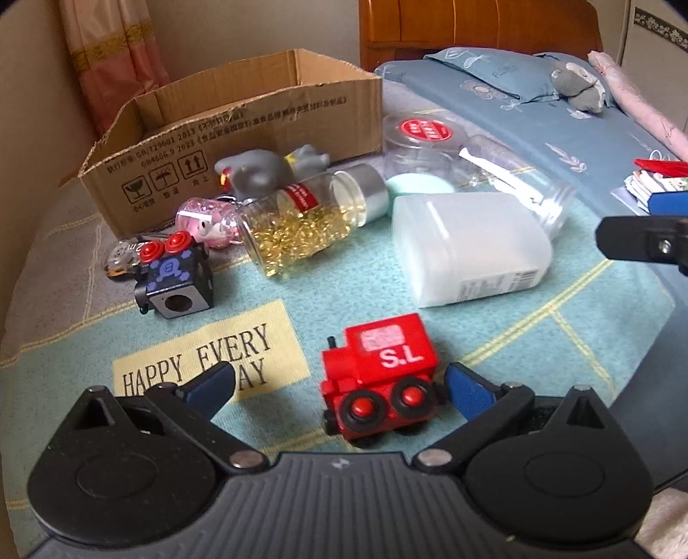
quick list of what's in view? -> A red toy train piece, a dark toy block with red wheels, clear containers, a whitish plastic container, a grey toy, a cardboard box, and a bed with pillows behind.
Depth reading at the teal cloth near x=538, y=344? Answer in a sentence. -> The scene depth at the teal cloth near x=538, y=344 is 15.9 cm.
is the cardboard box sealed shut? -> No, it's open.
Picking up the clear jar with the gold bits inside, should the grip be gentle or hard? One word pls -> Gentle
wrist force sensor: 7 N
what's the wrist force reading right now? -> The wrist force sensor reads 7 N.
